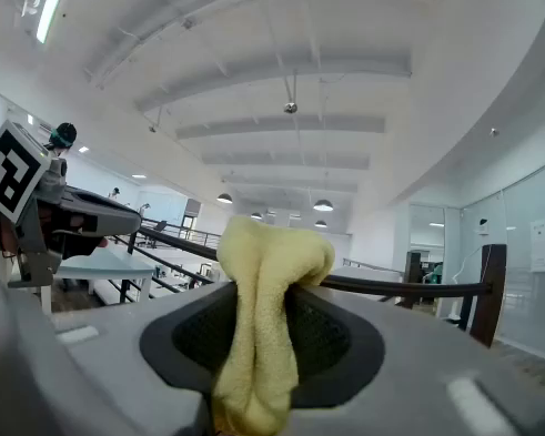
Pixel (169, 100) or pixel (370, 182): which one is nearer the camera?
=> pixel (169, 100)
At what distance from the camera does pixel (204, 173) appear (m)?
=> 5.86 metres
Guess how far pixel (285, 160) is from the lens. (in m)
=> 4.83 metres
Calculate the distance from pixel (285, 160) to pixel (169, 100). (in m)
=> 3.44 metres
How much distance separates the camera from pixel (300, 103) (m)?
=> 2.79 metres
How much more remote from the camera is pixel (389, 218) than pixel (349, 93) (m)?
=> 0.94 metres
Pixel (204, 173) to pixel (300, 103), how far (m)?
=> 4.38 metres
